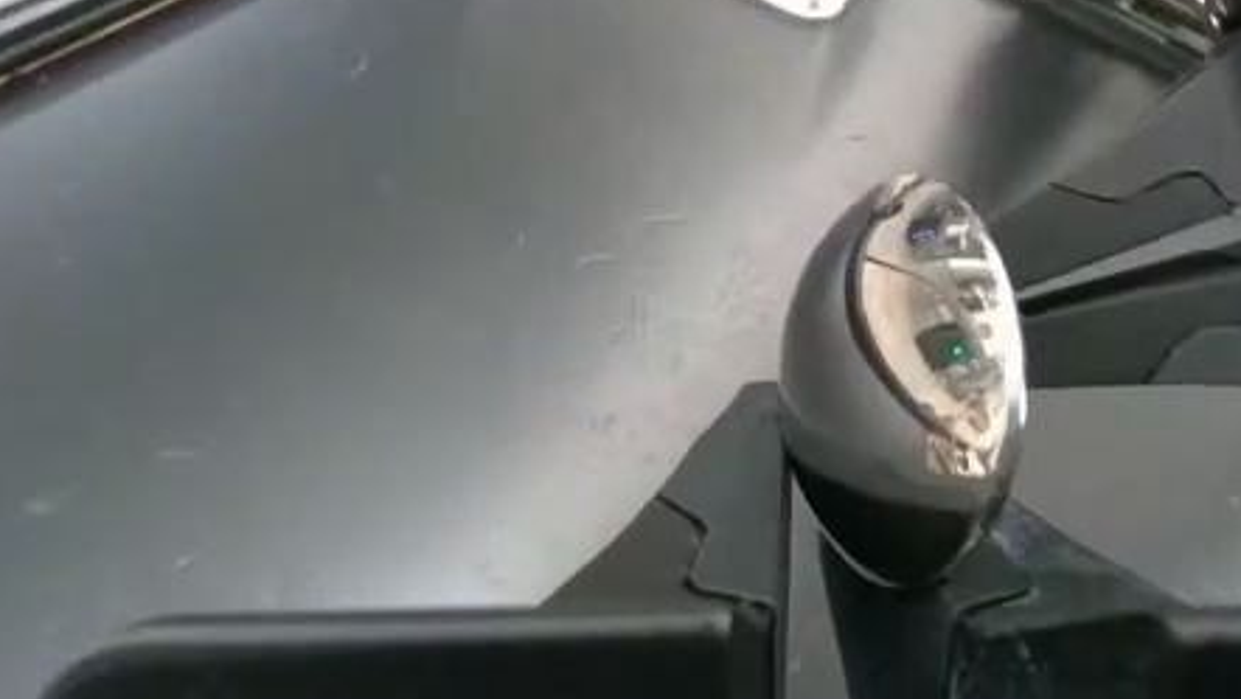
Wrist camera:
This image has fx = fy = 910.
What would a ruler say the spoon is, lengthwise? Roughly is fine. Tell me briefly. -> My estimate is 3 centimeters.
How much is the width of the spoon? Roughly is fine. Tell me briefly. -> 2 centimeters or so.
Tell me the distance between the camera and the spoon. Roughly is fine. Tell me briefly. -> 7 centimeters or so.
